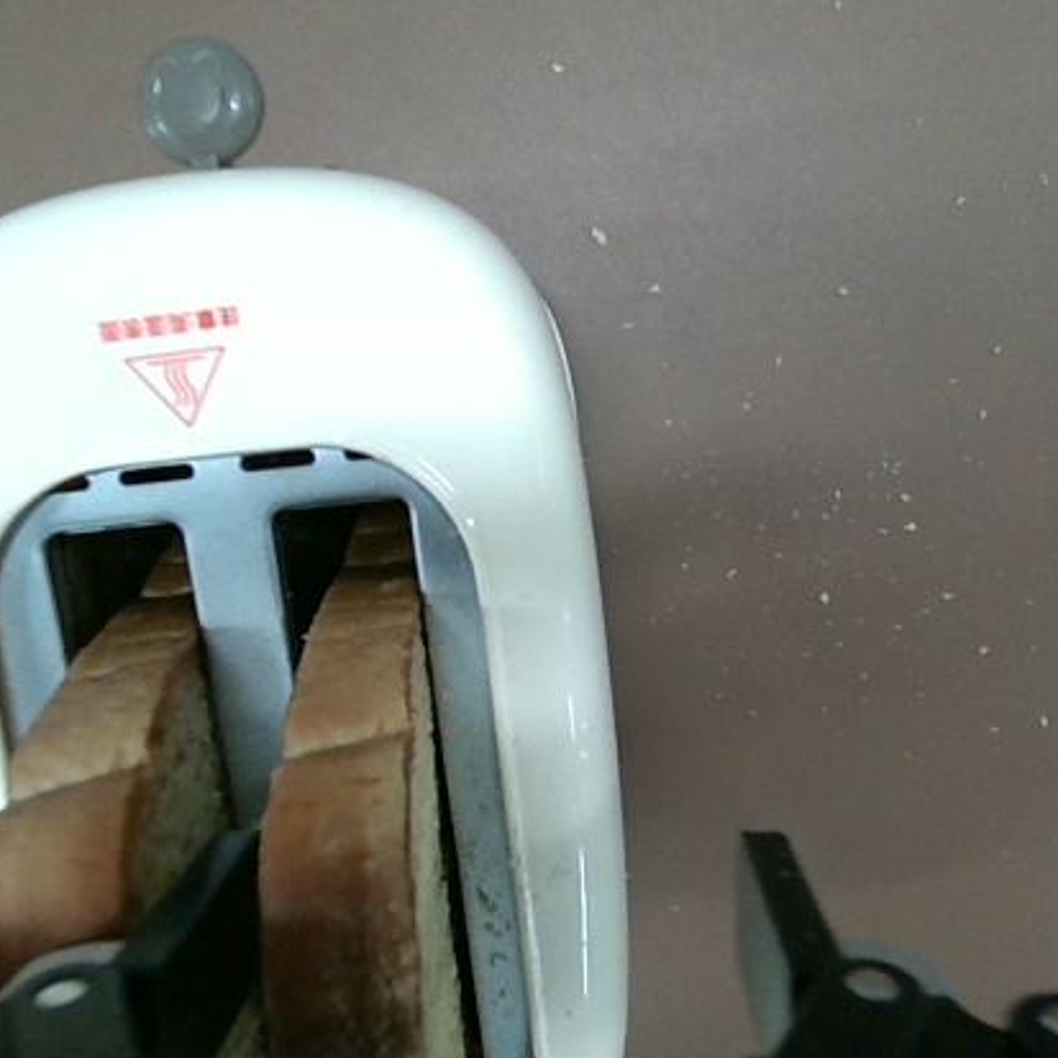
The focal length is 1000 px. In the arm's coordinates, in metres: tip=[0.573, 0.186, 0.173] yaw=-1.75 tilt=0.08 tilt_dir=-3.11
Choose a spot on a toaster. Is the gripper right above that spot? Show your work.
Toaster: pixel (505, 534)
Where the gripper would land: (506, 809)
Gap right in the image ≈ 0.001 m
Gap up in the image ≈ 0.052 m
Image right, in the arm's axes = (cos(yaw), sin(yaw)) = (cos(-1.75), sin(-1.75)) = (-0.178, -0.984)
Image up, in the arm's axes = (-sin(yaw), cos(yaw)) = (0.984, -0.178)
Move = gap right · image right + gap up · image up = 0.001 · (-0.178, -0.984) + 0.052 · (0.984, -0.178) = (0.051, -0.010) m
Target = tip + move = (0.573, 0.186) + (0.051, -0.010) = (0.624, 0.176) m
Distance to move = √(0.051² + (-0.010)²) = 0.052 m
Lined up (within 0.02 m)? 0.052 ≥ 0.02, so no
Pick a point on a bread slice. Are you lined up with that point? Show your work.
Bread slice: pixel (354, 831)
Where the gripper would land: (506, 809)
Gap right in the image ≈ -0.016 m
Gap up in the image ≈ 0.027 m (measured parallel to the ground, though from here the point appears below the landing spot)
Image right, in the arm's axes = (cos(yaw), sin(yaw)) = (cos(-1.75), sin(-1.75)) = (-0.178, -0.984)
Image up, in the arm's axes = (-sin(yaw), cos(yaw)) = (0.984, -0.178)
Move = gap right · image right + gap up · image up = -0.016 · (-0.178, -0.984) + 0.027 · (0.984, -0.178) = (0.029, 0.011) m
Target = tip + move = (0.573, 0.186) + (0.029, 0.011) = (0.602, 0.197) m
Distance to move = √(0.029² + 0.011²) = 0.031 m
Lined up (within 0.02 m)? 0.031 ≥ 0.02, so no
